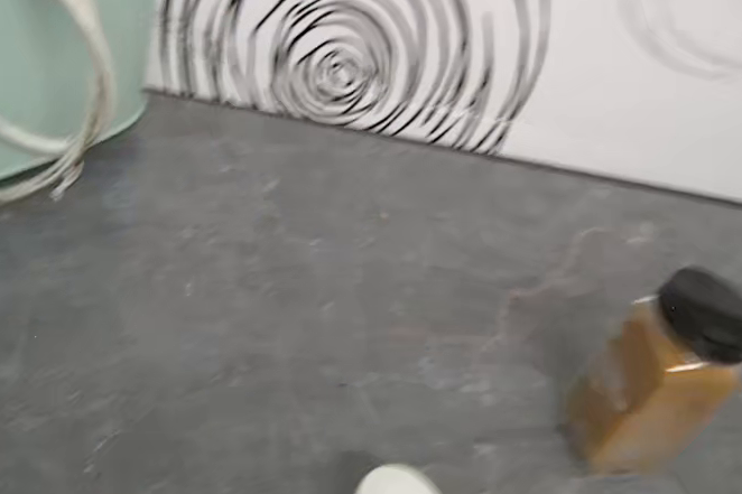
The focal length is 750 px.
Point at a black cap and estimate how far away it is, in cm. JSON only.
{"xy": [711, 316], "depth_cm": 33.4}
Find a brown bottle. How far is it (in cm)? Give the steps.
Pixel: (658, 382)
Opposite edges: (584, 460), (736, 290)
Size in the image = √((736 - 584)² + (460 - 290)²) = 228 px
Actual size ≈ 10.9 cm
Distance from the camera = focal length · actual size / size in the image = 750 · 10.9 / 228 = 35.9 cm
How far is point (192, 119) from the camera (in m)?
0.53
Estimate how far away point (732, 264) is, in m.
0.55
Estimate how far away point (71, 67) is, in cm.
39.4
